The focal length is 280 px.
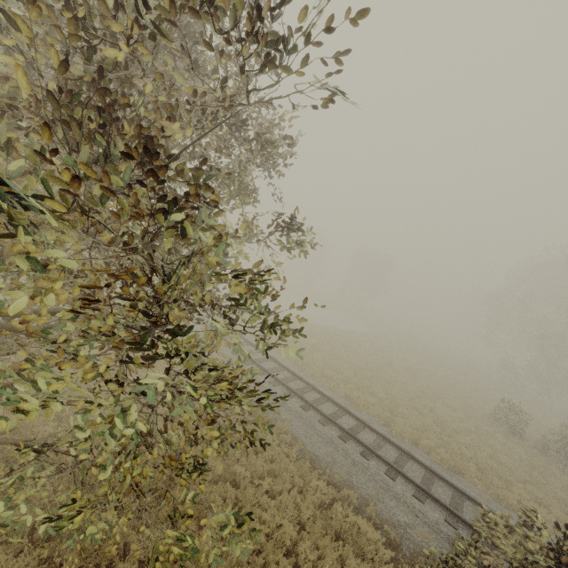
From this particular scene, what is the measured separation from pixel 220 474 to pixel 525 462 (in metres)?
17.1

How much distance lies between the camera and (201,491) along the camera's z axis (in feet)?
10.8

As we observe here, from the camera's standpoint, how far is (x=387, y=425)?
47.4 feet

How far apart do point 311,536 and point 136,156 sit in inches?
369

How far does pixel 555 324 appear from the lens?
89.4ft

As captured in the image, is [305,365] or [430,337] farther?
[430,337]

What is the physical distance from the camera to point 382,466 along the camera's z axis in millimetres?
10406

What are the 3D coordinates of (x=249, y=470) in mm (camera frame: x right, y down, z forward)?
(-1060, 5797, 8812)

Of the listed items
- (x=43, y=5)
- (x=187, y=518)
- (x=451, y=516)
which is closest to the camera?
(x=43, y=5)

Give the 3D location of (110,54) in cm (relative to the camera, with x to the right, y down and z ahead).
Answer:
(-110, -146, 180)

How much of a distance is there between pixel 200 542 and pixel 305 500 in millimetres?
3653

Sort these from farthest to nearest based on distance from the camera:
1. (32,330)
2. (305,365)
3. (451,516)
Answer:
(305,365), (451,516), (32,330)

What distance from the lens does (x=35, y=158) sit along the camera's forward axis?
6.81ft

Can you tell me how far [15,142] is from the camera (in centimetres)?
257

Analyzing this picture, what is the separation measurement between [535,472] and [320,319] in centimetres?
2314

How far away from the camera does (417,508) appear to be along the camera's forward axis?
9.04m

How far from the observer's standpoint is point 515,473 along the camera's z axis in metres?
13.5

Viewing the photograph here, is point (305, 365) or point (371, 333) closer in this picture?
point (305, 365)

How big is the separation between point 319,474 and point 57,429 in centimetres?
803

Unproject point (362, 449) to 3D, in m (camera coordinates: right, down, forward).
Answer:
(3.04, 6.40, 10.98)

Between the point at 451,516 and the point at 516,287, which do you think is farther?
the point at 516,287

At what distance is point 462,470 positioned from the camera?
1189 cm
